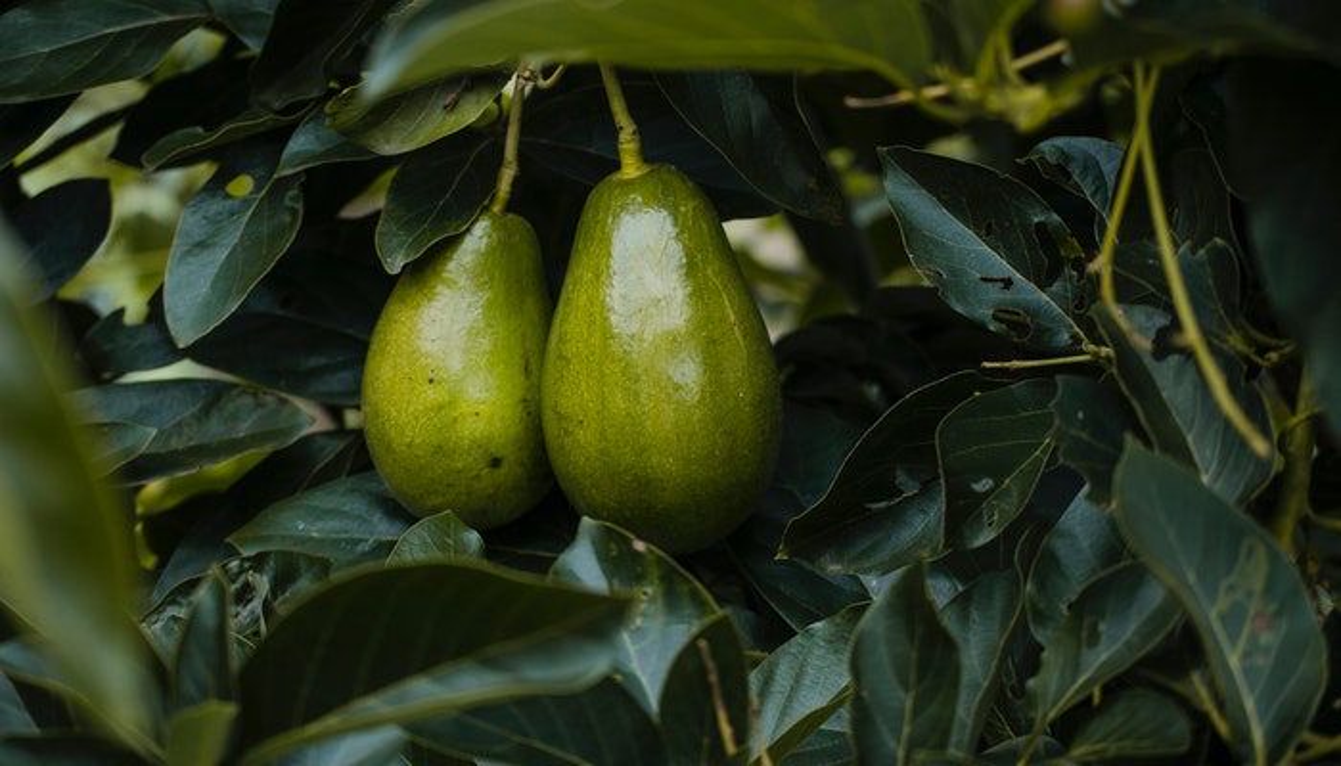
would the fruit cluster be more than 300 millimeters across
No.
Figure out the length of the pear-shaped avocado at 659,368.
125 millimeters.
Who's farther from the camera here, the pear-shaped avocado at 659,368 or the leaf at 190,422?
The leaf.
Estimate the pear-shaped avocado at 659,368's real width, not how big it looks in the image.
75 millimeters.
